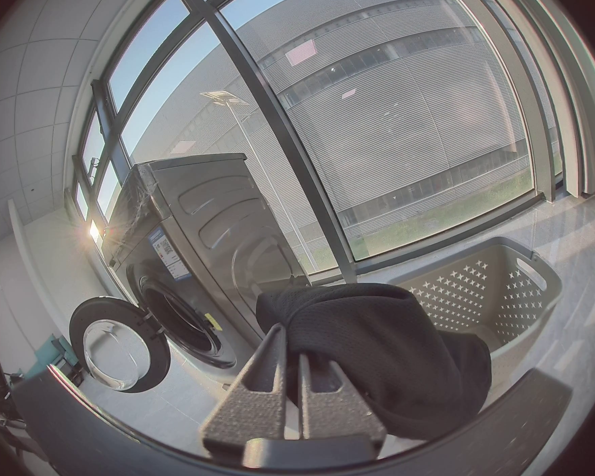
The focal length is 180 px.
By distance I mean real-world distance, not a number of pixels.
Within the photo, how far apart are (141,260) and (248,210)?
0.320 meters

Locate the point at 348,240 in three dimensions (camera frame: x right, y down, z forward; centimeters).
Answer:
(30.9, 1.5, 105.2)

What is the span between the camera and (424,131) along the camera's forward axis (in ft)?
2.291

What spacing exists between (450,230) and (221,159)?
1.213 meters

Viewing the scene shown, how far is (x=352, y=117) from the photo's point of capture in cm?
75.7

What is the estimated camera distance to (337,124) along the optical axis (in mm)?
789

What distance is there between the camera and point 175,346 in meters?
0.591

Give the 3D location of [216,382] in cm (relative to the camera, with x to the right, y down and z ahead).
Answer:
(-40.4, 75.2, 68.9)

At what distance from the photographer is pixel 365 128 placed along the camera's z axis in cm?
76.7

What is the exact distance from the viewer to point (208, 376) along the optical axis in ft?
2.242

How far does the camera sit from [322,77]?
69.0cm

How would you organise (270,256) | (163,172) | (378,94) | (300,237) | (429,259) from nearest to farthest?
(163,172)
(270,256)
(378,94)
(429,259)
(300,237)

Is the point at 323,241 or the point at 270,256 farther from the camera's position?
the point at 323,241

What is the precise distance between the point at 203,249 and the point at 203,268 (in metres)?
0.038

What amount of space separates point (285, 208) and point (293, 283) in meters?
0.560

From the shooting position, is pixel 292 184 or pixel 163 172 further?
pixel 292 184

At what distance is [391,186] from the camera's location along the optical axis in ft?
2.836

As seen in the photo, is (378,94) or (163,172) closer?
(163,172)

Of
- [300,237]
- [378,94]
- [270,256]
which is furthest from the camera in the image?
[300,237]

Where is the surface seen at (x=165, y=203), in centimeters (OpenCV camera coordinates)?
(-24.4, -6.3, 27.0)

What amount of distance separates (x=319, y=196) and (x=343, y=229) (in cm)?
31.3

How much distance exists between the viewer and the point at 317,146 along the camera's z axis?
864mm

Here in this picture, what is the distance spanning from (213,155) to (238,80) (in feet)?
2.424
